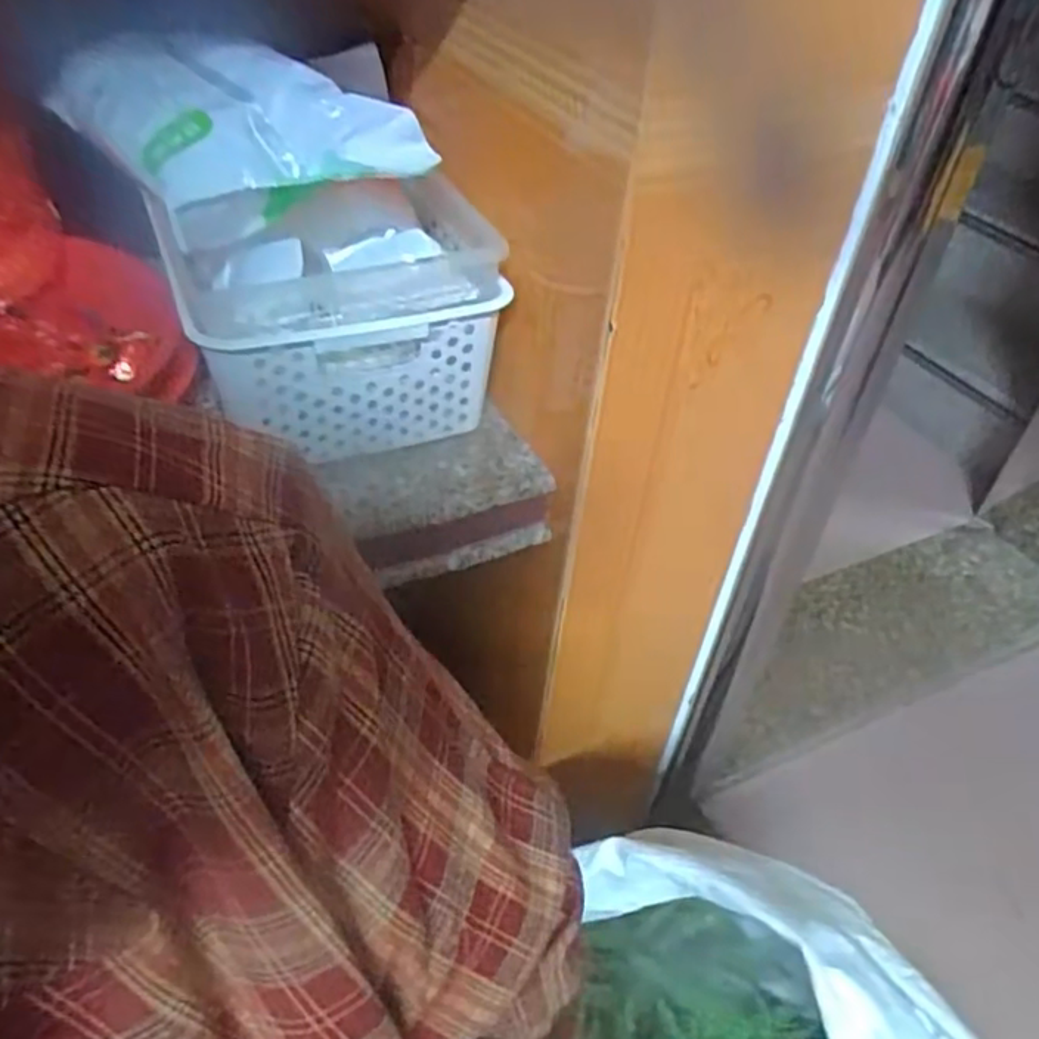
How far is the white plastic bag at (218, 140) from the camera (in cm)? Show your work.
Edges: (44, 104), (433, 148)
True size ≈ 24.4 cm
Size in the image = √((433 - 44)² + (148 - 104)²) = 391 px
Focal length ≈ 830 px
Depth = focal length · true size / size in the image = 830 · 24.4 / 391 = 51.8 cm
